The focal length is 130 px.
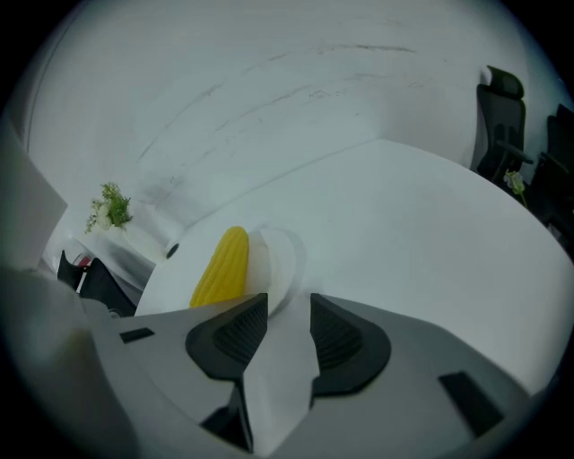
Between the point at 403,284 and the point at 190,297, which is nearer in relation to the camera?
the point at 403,284

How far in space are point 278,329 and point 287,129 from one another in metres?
0.448

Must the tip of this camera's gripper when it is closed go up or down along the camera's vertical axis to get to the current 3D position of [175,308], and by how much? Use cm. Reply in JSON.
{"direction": "down", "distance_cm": 11.2}

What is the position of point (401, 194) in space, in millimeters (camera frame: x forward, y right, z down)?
(177, 182, -54)

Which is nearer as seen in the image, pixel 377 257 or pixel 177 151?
pixel 377 257

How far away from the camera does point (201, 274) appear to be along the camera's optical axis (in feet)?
0.805

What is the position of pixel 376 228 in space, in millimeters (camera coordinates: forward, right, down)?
(161, 117, -1)

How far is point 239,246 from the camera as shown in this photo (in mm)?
177

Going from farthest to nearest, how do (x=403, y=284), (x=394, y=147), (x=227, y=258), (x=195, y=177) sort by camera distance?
(x=195, y=177), (x=394, y=147), (x=227, y=258), (x=403, y=284)

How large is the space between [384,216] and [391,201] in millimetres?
39

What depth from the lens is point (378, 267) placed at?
128 millimetres

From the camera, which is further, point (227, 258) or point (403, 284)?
point (227, 258)

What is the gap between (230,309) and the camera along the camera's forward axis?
72 mm

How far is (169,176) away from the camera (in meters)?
0.358

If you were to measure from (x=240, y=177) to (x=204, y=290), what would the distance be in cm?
36.9

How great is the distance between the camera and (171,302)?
223 millimetres

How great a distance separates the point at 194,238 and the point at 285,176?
360mm

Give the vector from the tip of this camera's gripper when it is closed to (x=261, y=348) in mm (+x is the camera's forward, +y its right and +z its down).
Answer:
(8, -21, 74)

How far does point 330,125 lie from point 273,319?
48.5 centimetres

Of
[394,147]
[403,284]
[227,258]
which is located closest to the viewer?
[403,284]

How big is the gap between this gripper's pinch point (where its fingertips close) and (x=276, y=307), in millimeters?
54

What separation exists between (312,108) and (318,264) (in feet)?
1.358

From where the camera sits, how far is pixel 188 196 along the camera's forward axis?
1.370 ft

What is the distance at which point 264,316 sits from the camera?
0.101 metres

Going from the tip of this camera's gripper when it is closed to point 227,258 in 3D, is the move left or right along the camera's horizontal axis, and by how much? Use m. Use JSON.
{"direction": "left", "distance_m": 0.070}

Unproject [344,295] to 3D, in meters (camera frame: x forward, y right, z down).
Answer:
(0.124, 0.058, 0.068)

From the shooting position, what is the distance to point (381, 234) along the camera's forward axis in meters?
0.151
